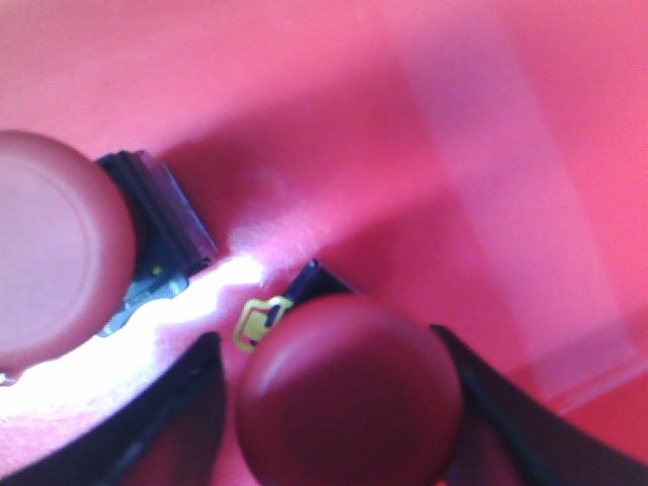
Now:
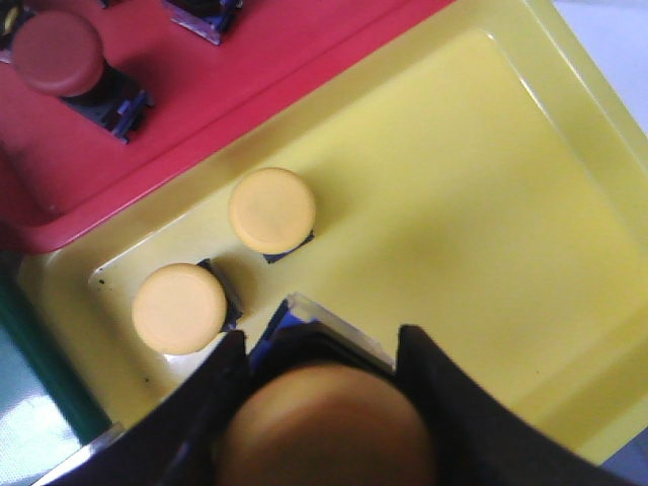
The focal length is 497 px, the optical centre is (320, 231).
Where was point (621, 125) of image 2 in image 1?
out of view
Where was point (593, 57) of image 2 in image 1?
out of view
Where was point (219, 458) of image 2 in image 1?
on the gripper
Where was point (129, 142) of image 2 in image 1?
out of view
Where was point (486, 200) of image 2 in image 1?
out of view
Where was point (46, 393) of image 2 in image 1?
out of view
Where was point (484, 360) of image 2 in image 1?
out of view
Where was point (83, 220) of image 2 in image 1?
out of view
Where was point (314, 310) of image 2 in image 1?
moved
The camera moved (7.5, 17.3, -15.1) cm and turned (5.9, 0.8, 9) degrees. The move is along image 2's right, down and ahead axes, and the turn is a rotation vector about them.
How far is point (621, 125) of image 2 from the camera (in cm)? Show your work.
In image 1: out of view, so can't triangulate
Estimated depth: about 28.7 cm
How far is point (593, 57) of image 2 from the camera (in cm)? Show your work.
In image 1: out of view, so can't triangulate
Estimated depth: about 29.0 cm
